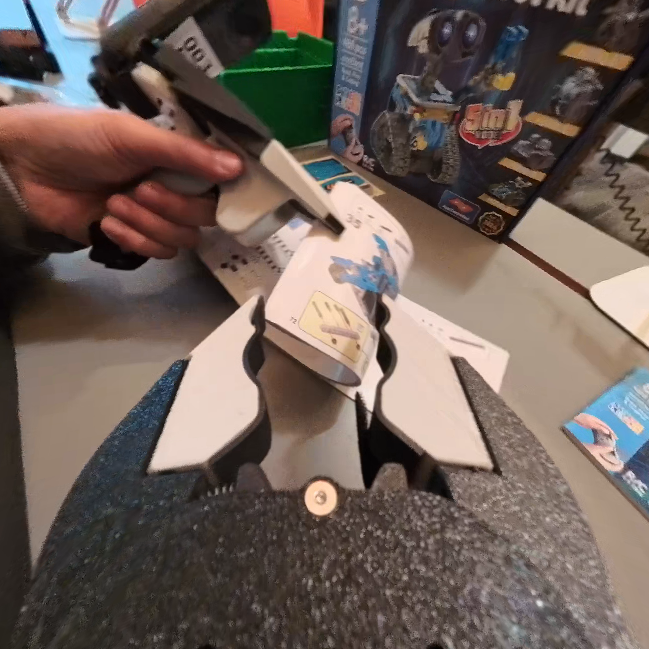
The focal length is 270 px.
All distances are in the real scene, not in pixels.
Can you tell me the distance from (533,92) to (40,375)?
18.75 inches

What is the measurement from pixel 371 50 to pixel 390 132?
0.089 metres

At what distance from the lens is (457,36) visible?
0.270 meters

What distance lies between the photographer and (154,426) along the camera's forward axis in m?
0.069

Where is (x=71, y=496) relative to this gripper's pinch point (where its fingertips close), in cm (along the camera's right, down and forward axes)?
(-5.1, 5.0, -9.7)

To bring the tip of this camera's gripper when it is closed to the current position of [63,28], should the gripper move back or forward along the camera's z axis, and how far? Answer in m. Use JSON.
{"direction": "forward", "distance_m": 0.530}

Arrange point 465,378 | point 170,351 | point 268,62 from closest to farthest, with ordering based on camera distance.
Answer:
point 465,378 → point 170,351 → point 268,62

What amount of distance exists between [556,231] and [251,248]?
43.3cm

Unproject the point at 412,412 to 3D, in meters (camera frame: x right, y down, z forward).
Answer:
(0.024, 0.024, 0.072)

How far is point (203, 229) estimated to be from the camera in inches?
9.61

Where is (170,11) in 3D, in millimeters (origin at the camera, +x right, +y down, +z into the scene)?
(-92, -187, 163)

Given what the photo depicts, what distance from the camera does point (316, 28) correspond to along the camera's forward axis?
1.815 ft

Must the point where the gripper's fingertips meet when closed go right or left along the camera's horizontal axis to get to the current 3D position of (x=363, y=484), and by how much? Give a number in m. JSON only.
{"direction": "right", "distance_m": 0.026}

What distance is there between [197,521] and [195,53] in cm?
26.5

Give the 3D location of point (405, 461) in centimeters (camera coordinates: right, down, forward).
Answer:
(2.0, 3.4, 6.7)

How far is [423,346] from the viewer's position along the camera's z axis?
0.316 ft

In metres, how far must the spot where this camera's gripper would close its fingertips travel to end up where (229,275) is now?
0.111

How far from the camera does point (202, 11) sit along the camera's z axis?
0.547 feet

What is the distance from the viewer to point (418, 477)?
0.066 m

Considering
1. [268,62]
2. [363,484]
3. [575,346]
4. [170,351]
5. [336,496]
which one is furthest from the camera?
[268,62]

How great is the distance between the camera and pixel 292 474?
0.573ft

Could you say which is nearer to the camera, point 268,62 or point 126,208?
point 126,208

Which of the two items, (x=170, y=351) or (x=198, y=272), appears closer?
(x=170, y=351)

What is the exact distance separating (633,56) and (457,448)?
340 millimetres

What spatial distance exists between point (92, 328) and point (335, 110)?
0.434 metres

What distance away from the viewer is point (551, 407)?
224 millimetres

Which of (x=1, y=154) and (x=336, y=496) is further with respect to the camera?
(x=1, y=154)
